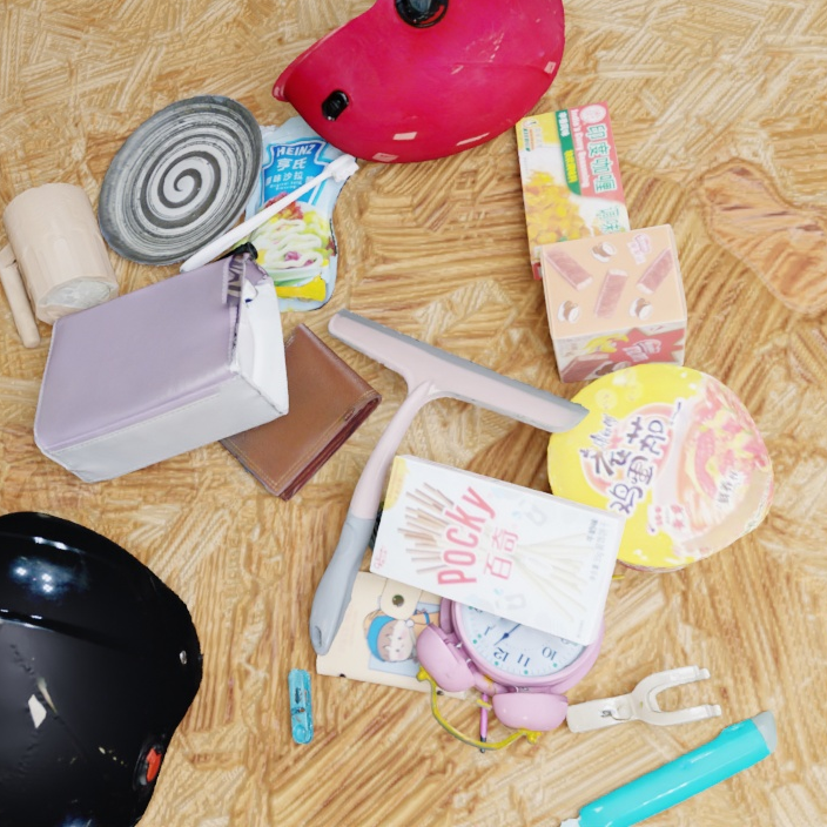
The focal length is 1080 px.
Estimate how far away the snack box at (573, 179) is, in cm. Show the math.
Edges: (603, 103), (535, 276)
Physical span across the view ≈ 15.0 cm
Apparent span = sqrt((603 - 535)^2 + (276 - 103)^2) = 186 px
Distance from the camera = focal length * physical span / apparent span = 1080 * 15.0 / 186 = 87.1 cm
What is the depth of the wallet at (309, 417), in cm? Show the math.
Edges: (343, 360), (243, 467)
Physical span across the view ≈ 12.1 cm
Apparent span = sqrt((343 - 243)^2 + (467 - 360)^2) = 146 px
Distance from the camera = focal length * physical span / apparent span = 1080 * 12.1 / 146 = 89.5 cm
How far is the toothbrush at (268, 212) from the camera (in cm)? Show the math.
Edges: (185, 272), (355, 160)
Physical span across the view ≈ 17.6 cm
Apparent span = sqrt((355 - 185)^2 + (272 - 160)^2) = 204 px
Distance from the camera = focal length * physical span / apparent span = 1080 * 17.6 / 204 = 93.2 cm
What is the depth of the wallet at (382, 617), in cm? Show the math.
Edges: (315, 670), (429, 689)
Physical span across the view ≈ 8.7 cm
Apparent span = sqrt((429 - 315)^2 + (689 - 670)^2) = 116 px
Distance from the camera = focal length * physical span / apparent span = 1080 * 8.7 / 116 = 81.0 cm
